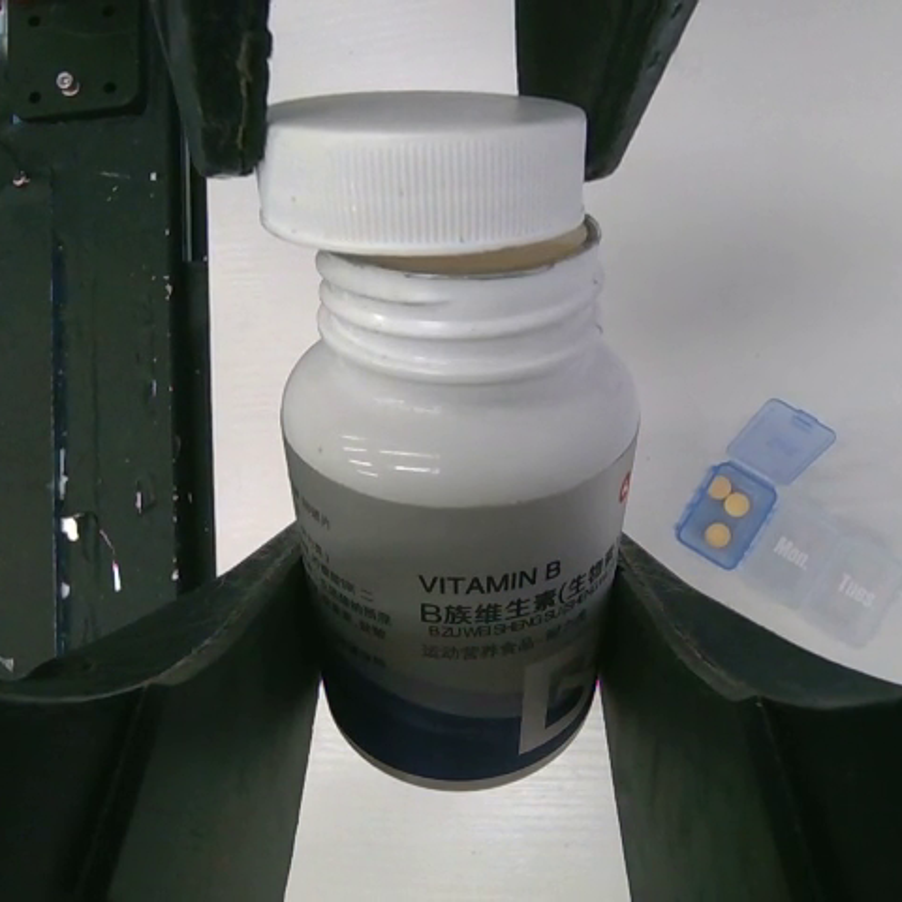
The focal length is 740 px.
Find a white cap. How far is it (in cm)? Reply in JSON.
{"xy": [393, 173], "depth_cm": 7.1}
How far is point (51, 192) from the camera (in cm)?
36.3
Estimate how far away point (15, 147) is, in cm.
36.7
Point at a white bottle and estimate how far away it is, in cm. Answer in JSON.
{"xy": [461, 408], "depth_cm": 8.6}
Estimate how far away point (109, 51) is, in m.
0.359
